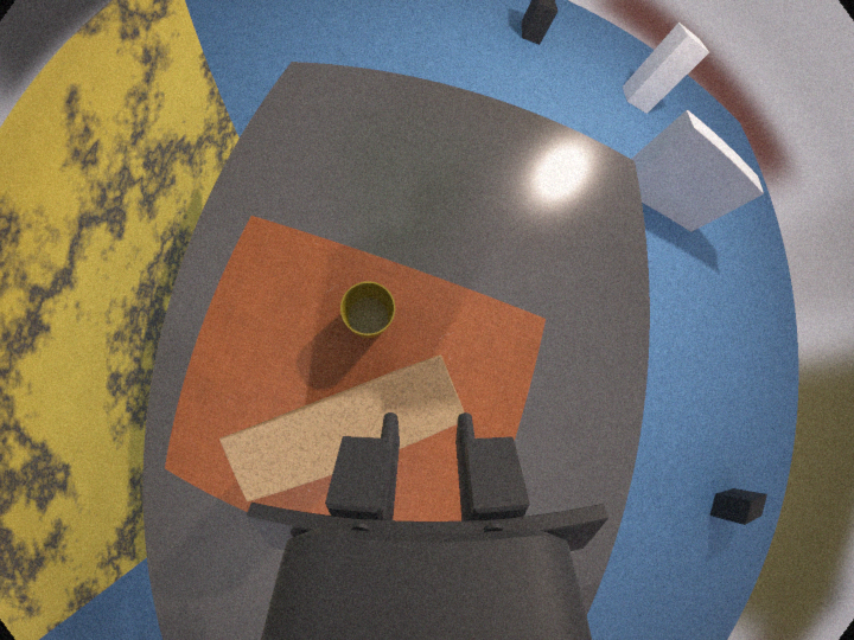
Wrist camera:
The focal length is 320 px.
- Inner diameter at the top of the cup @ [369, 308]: 5.5 centimeters
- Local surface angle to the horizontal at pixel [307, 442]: 0°
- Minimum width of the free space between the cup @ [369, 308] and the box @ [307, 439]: 4.3 centimeters
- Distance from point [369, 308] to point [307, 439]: 25.6 centimeters
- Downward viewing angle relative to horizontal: 76°
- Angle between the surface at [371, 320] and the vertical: 90°
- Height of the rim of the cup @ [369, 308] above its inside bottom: 5.0 centimeters
